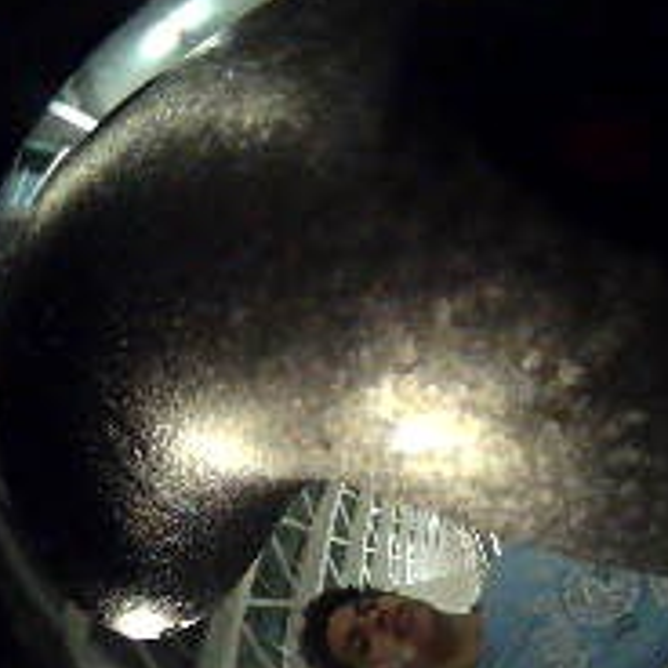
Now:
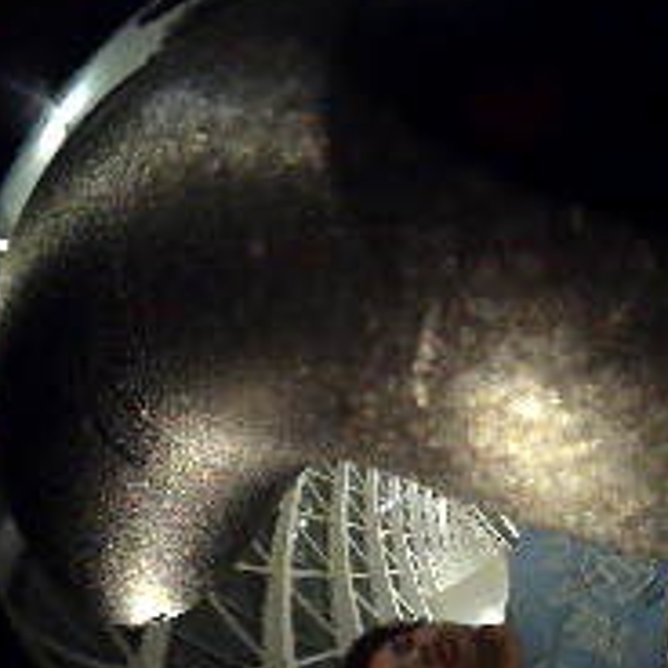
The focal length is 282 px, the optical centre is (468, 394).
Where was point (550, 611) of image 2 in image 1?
[518, 618]
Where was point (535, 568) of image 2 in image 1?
[519, 573]
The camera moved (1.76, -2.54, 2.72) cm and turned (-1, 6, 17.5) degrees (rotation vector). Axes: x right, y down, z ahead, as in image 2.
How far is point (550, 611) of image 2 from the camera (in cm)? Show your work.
In image 1: (518, 618)
Lens distortion: too large to triangulate
Depth by eye ~ 35.4 cm
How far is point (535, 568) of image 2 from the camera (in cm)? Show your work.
In image 1: (519, 573)
Lens distortion: too large to triangulate
Depth by eye ~ 42.8 cm
